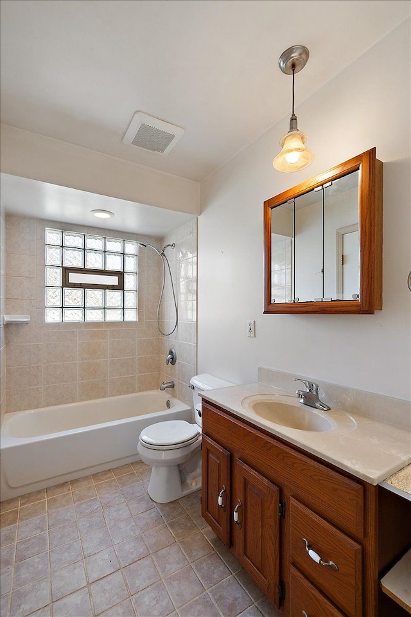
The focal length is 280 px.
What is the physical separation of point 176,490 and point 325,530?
137 centimetres

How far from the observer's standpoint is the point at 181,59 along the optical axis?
4.38 ft

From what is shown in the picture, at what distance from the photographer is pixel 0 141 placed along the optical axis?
5.80ft

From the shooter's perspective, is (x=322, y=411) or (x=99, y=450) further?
(x=99, y=450)

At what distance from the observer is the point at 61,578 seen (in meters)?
1.39

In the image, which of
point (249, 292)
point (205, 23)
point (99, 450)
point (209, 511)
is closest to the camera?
point (205, 23)

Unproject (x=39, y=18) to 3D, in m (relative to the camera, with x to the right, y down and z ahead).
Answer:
(-0.67, -1.17, 1.14)

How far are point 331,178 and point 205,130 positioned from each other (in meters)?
0.96

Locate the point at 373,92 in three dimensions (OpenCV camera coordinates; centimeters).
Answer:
(75, -96, 126)

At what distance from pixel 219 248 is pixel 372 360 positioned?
142 centimetres

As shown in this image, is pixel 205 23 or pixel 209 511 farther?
pixel 209 511

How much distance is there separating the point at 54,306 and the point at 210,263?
1.62 metres

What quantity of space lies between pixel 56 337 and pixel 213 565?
224 cm

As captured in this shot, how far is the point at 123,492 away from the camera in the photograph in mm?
2072

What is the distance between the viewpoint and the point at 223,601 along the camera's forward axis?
1.28m

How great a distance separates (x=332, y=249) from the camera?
4.50ft

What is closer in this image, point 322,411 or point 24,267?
point 322,411

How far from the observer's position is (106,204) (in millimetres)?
2266

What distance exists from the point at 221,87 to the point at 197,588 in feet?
8.23

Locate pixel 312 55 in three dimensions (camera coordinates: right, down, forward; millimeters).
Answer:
(496, -1172, 1309)

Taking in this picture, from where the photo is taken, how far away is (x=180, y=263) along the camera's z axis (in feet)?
9.68

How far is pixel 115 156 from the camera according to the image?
213cm

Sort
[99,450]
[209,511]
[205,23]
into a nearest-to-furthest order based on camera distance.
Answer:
[205,23], [209,511], [99,450]
